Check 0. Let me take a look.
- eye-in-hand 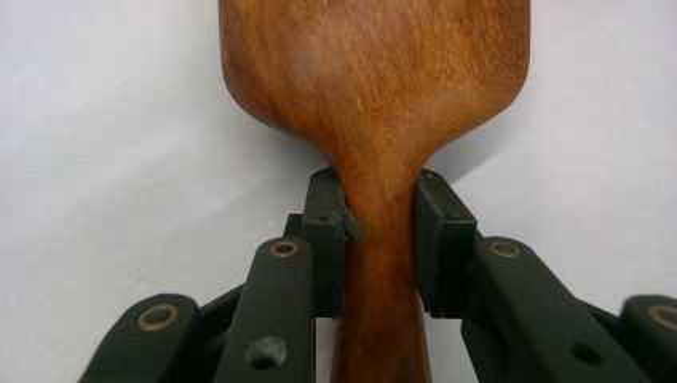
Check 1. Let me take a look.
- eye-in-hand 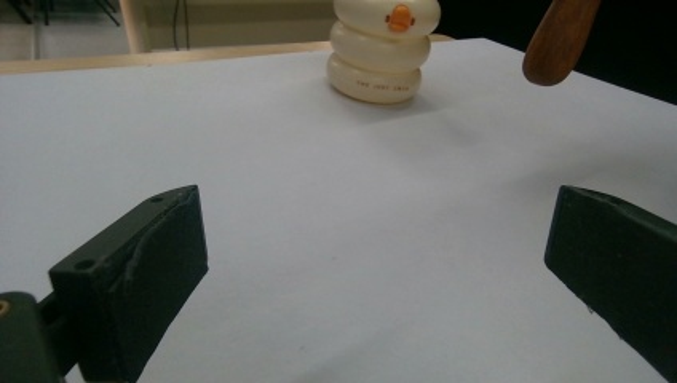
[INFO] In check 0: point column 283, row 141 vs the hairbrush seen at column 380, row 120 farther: point column 283, row 141
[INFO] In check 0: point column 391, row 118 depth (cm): 7.6
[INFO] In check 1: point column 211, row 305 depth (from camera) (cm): 15.8
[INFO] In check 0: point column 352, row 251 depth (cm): 8.0
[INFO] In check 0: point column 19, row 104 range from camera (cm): 12.5
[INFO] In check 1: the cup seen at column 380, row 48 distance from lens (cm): 31.9
